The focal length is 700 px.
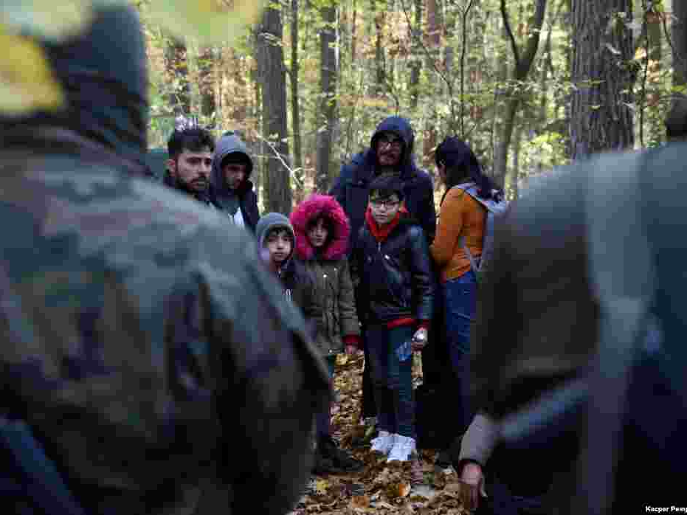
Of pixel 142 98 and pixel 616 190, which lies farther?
pixel 142 98

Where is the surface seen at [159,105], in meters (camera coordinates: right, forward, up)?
(-3.23, 12.21, 2.65)

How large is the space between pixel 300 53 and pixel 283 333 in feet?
55.0

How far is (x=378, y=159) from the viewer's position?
243 inches

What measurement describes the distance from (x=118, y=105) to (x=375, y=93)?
1261 centimetres

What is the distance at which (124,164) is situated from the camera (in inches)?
65.5

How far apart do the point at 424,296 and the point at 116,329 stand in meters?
4.25

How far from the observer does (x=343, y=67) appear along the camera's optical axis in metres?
14.8

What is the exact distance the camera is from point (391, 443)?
19.0ft

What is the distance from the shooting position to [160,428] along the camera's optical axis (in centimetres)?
150

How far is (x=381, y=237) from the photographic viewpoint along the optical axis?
5653 mm

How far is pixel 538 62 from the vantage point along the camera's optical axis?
766 inches

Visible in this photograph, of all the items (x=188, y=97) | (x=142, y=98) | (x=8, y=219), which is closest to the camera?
(x=8, y=219)

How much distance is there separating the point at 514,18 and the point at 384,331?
57.9 ft

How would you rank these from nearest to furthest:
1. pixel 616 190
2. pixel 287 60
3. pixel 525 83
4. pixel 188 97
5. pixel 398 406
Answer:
pixel 616 190 → pixel 398 406 → pixel 525 83 → pixel 188 97 → pixel 287 60

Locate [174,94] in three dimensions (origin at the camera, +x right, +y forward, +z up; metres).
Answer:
(-3.05, 12.59, 2.93)

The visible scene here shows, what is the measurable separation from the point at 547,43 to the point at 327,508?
13.6 meters

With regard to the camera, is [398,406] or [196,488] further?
[398,406]

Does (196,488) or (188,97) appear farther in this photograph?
(188,97)

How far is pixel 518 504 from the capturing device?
2.34m

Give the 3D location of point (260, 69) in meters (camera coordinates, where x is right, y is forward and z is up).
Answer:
(-1.19, 10.02, 2.70)

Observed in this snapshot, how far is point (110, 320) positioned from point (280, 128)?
8.84 meters

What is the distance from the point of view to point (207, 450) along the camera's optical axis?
64.2 inches
